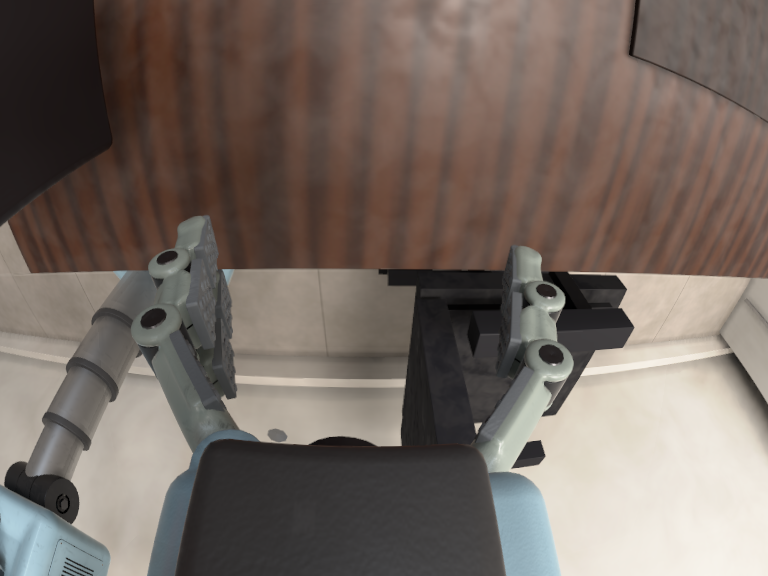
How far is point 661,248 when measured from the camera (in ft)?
1.213

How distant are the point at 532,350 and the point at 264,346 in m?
1.607

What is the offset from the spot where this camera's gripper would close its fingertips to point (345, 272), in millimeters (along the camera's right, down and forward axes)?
(-133, -46, 1192)

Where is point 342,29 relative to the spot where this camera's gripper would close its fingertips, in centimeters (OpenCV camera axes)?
(-2.4, -19.2, 9.0)

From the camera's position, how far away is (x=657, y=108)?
0.264 m

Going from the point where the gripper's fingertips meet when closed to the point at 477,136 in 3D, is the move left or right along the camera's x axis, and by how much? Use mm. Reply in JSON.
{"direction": "right", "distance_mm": 91}

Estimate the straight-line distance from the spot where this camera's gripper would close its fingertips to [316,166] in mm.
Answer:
197

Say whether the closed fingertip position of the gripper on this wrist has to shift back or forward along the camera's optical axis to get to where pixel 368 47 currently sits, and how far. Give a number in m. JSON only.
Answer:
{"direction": "forward", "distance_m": 0.100}

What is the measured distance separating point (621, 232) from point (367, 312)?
116.8 cm

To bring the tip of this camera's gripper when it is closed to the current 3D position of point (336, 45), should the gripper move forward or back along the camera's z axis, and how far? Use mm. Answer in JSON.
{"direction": "forward", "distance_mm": 98}

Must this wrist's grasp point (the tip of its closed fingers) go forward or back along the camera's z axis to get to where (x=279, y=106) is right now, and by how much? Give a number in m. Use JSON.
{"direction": "forward", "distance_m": 0.127}

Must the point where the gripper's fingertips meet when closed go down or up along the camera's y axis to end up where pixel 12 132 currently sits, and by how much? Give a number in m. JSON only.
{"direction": "up", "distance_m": 0.069}

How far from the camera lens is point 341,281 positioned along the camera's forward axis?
1362mm

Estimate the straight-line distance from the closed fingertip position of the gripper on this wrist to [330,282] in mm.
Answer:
1233

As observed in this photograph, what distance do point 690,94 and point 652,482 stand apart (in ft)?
5.465

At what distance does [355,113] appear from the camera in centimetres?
28.0

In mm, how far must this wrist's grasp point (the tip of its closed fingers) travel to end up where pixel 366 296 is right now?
1268

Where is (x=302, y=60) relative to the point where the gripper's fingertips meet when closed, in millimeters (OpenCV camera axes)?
(-57, -172, 104)

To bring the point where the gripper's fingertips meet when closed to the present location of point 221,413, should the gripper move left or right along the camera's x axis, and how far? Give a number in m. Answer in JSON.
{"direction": "left", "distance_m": 0.026}

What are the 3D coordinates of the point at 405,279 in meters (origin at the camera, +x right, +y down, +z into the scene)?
(0.072, -0.028, 1.215)
